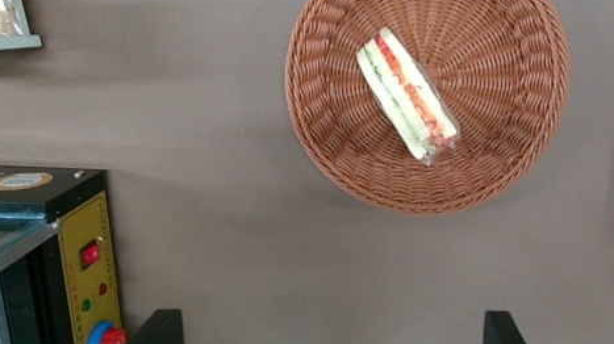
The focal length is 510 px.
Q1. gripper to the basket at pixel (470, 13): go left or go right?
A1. right

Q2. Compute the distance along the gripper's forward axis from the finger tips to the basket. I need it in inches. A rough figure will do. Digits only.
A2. 16

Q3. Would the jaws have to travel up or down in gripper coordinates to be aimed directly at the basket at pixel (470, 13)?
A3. up

